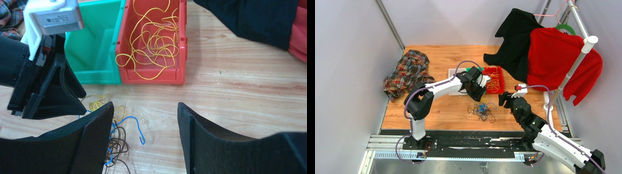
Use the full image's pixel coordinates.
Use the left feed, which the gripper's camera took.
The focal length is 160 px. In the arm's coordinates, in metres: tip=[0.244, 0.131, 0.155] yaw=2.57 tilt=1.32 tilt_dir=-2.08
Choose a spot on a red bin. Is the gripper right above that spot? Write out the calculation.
Red bin: pixel (182, 54)
Going straight down, the gripper lands at: (166, 131)
Gap right in the image ≈ 0.041 m
Gap up in the image ≈ 0.108 m
Image right, in the arm's axes = (cos(yaw), sin(yaw)) = (cos(2.57), sin(2.57)) = (-0.841, 0.541)
Image up, in the arm's axes = (-sin(yaw), cos(yaw)) = (-0.541, -0.841)
Move = gap right × image right + gap up × image up = 0.041 × (-0.841, 0.541) + 0.108 × (-0.541, -0.841) = (-0.093, -0.069) m
Target = tip + move = (0.244, 0.131) + (-0.093, -0.069) = (0.151, 0.062) m
Length of the move = √((-0.093)² + (-0.069)²) = 0.116 m
Lined up (within 0.02 m)? 0.116 ≥ 0.02, so no
